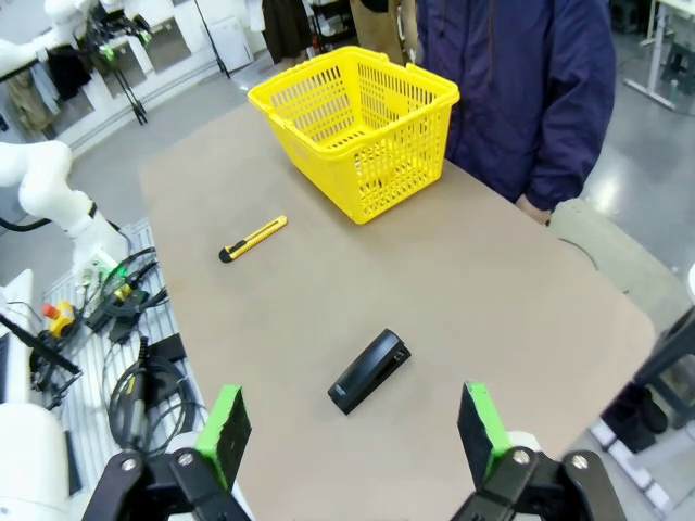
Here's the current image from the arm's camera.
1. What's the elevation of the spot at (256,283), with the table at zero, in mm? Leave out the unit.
0
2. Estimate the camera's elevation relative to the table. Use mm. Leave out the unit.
486
